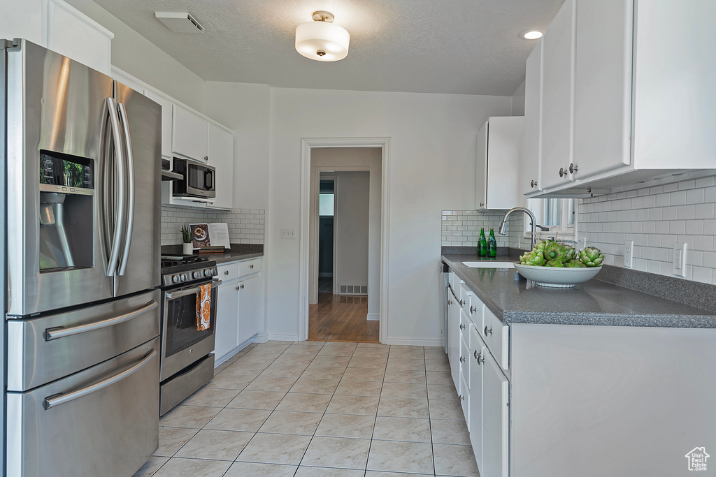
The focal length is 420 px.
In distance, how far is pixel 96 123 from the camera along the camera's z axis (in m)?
1.59

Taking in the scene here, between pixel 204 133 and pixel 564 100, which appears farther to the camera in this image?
pixel 204 133

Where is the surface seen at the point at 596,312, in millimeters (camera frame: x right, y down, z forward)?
(725, 226, 1272)

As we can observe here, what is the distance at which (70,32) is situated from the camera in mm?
1894

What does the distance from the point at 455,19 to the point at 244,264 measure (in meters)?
2.51

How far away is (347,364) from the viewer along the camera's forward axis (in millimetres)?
3545

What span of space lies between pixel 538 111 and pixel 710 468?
1543 millimetres

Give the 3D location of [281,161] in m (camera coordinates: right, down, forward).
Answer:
(-0.78, -0.78, 4.25)

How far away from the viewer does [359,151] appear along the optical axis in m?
6.12

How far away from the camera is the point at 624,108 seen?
1.24 metres

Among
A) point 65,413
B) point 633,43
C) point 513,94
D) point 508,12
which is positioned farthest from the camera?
point 513,94

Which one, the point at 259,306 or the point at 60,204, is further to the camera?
the point at 259,306

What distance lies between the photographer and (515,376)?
4.25 ft

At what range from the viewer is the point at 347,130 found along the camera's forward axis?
421 cm

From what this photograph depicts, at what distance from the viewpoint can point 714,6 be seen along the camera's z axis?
1.20m

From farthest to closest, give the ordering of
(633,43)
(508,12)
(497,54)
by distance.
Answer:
(497,54)
(508,12)
(633,43)

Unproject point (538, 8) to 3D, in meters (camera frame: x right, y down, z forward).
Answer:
(1.10, -1.40, 2.54)

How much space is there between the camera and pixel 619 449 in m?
1.25

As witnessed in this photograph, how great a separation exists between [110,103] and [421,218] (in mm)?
3022

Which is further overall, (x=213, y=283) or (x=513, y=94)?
(x=513, y=94)

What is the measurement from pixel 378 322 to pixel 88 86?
166 inches

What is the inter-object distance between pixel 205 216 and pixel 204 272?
1399 millimetres

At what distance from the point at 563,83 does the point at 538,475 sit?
1.48 m
